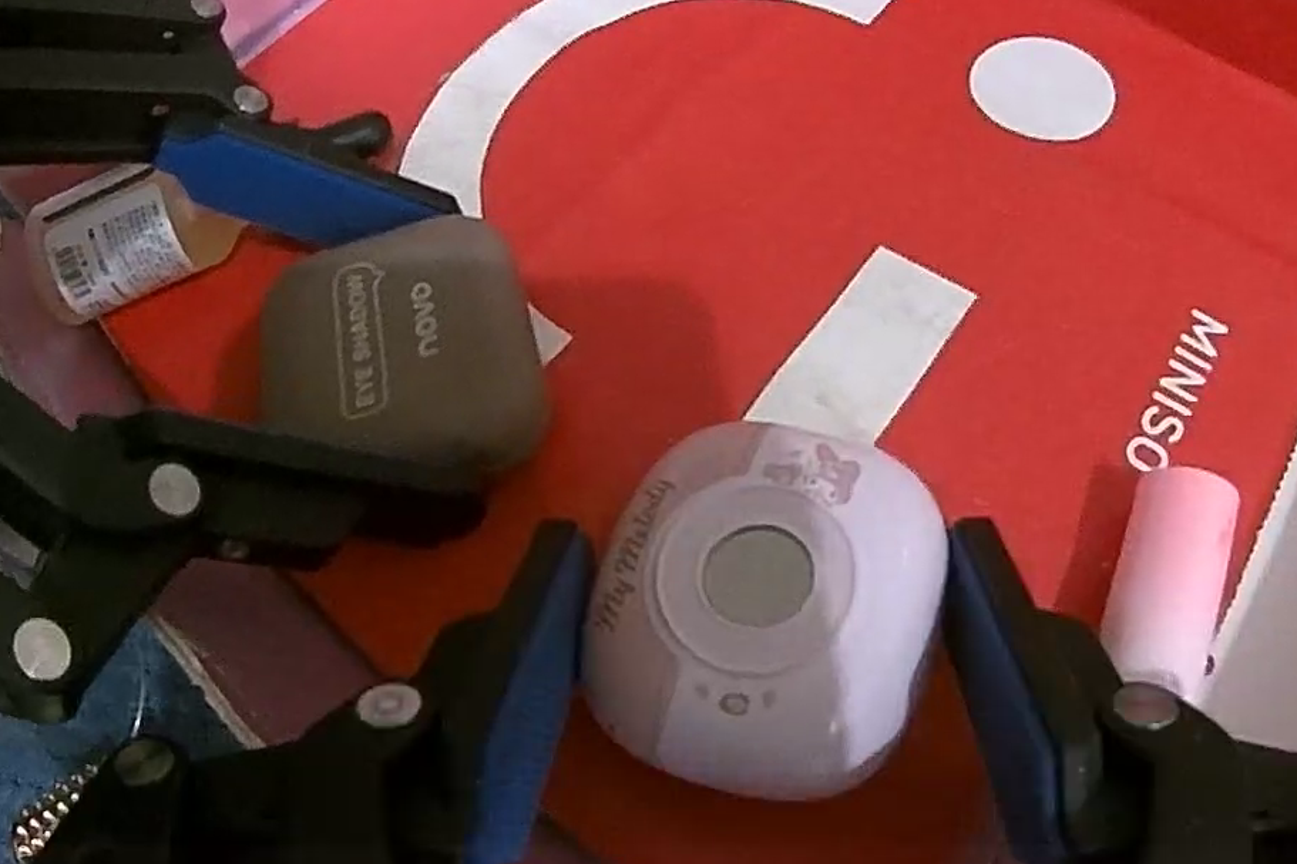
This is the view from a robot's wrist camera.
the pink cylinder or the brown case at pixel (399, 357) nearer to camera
the pink cylinder
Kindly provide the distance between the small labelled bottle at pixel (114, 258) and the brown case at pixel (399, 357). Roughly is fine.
3 in
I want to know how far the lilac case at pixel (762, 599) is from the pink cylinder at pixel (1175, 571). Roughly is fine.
2 in
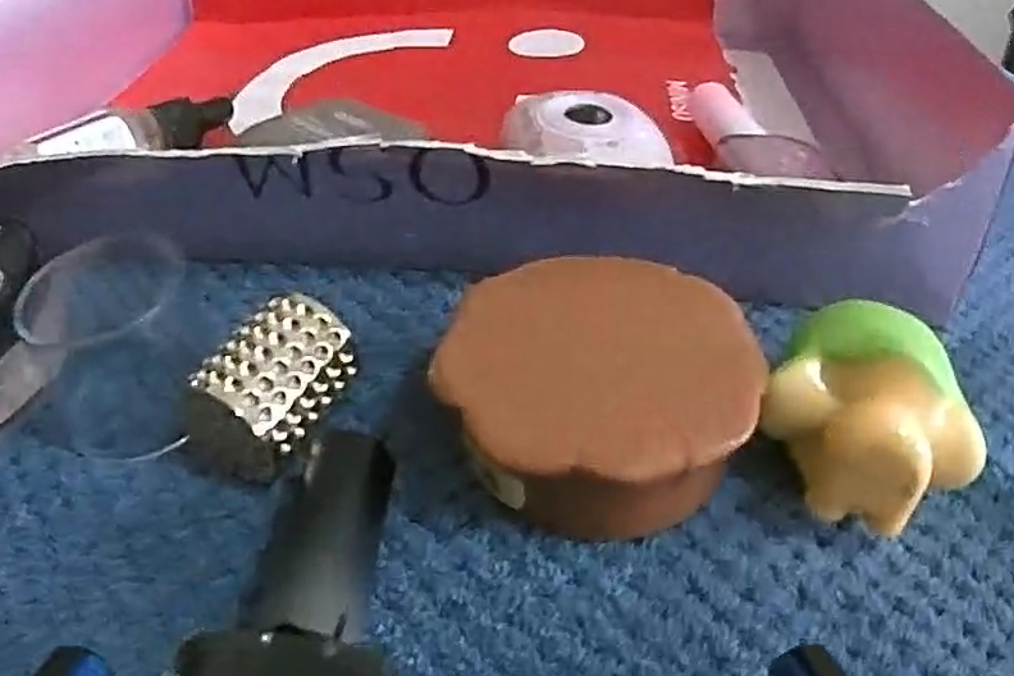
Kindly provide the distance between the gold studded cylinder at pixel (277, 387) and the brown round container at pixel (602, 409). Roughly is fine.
2 in
